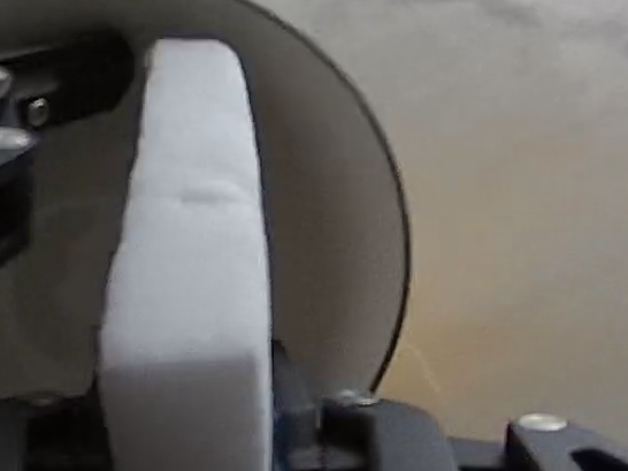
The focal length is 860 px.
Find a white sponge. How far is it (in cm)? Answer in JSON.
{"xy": [184, 339], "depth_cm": 8.8}
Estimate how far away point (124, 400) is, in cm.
8.7
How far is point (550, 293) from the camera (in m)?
0.189
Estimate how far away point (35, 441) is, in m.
0.091
